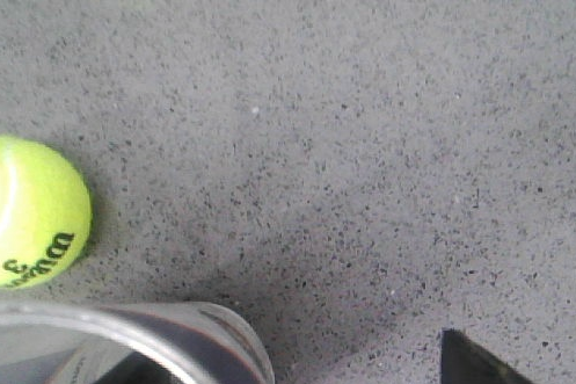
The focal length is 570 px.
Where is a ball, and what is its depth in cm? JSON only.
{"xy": [8, 210], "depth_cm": 23.2}
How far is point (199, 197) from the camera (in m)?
0.30
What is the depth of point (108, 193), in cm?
29.9
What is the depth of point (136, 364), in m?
0.10
